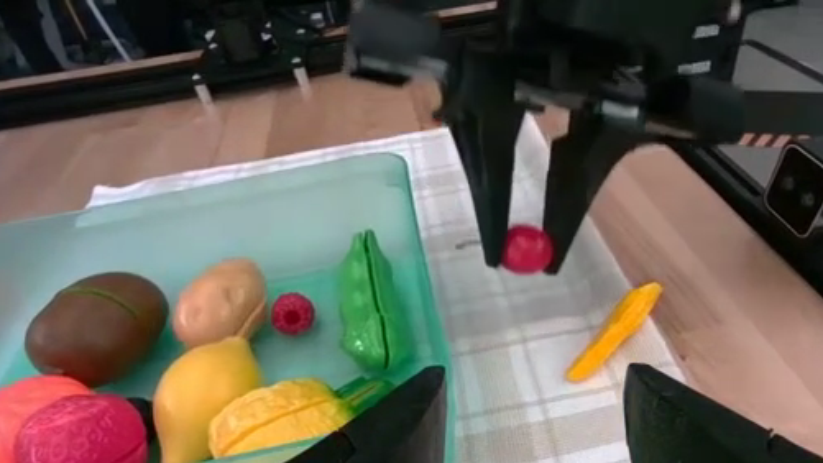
Operator: Looking at the green pod at (363, 301), how wide is it? No need to be exact.
Robot: 3 cm
Operator: Before I pick it up, is the small red ball at (528, 250) wider than 1.3 cm?
Robot: Yes
Operator: The green pod at (363, 301) from the small red ball at (528, 250), distance? No need to be exact.
Robot: 8 cm
